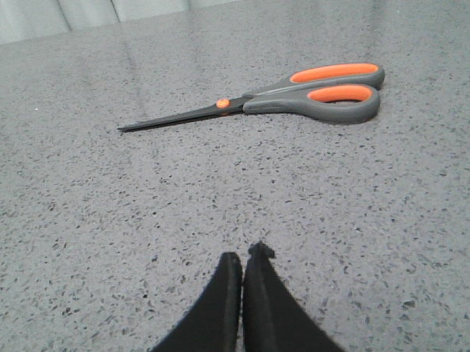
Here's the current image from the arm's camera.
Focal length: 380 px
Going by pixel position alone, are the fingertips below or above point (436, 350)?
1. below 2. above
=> 2. above
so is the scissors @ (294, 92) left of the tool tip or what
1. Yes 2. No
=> 2. No
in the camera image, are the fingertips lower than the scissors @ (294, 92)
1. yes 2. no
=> 1. yes
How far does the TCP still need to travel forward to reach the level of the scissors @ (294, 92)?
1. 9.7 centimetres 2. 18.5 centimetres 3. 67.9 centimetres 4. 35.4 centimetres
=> 2. 18.5 centimetres
